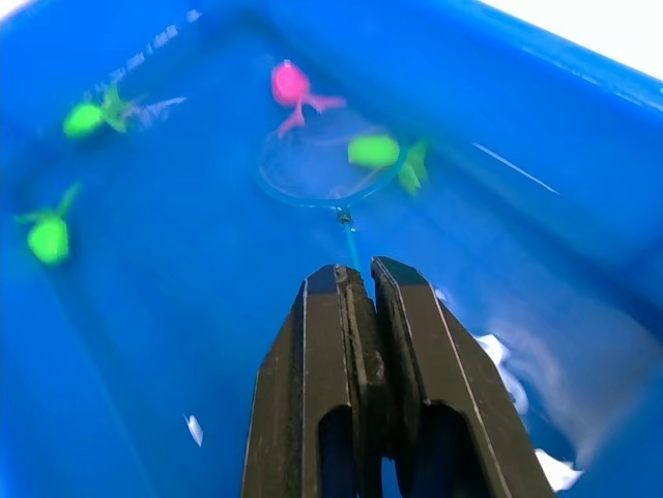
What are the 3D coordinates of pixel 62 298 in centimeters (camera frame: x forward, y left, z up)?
(17.0, 11.4, -2.3)

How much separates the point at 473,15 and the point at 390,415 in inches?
4.46

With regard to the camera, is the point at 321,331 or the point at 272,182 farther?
the point at 272,182

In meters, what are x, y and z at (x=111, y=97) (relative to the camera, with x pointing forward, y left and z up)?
(0.218, 0.119, 0.080)

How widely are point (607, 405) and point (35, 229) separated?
23.7 centimetres

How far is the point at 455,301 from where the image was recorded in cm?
14.3

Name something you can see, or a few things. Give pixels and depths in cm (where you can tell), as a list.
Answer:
- small blue-rimmed round net (329, 167)
- tiny green plastic fish (378, 151): 17.1 cm
- tiny pink fish (291, 86): 19.0 cm

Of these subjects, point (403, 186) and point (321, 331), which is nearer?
point (321, 331)

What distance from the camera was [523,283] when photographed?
141mm

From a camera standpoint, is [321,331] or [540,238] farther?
[540,238]

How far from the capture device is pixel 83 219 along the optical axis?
19.2cm

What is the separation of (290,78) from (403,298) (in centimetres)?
15.2

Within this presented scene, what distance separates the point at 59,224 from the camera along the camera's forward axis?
187 millimetres

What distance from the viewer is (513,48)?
0.372 ft

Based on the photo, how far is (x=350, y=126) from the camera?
0.592ft

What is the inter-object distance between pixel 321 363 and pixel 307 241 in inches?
4.12

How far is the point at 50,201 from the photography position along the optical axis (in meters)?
0.200

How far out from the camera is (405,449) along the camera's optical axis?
0.062 m
